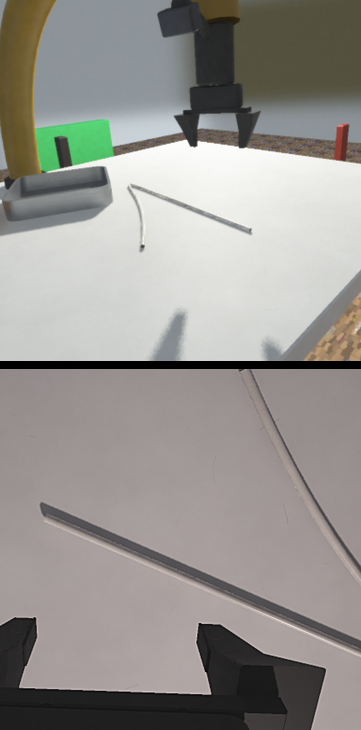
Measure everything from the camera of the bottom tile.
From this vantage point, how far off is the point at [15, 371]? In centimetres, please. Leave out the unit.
20.9
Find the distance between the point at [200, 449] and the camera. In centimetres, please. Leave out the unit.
23.8
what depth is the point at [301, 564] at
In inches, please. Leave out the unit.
10.7
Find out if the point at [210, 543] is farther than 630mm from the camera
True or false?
False
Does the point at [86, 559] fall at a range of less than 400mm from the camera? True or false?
True
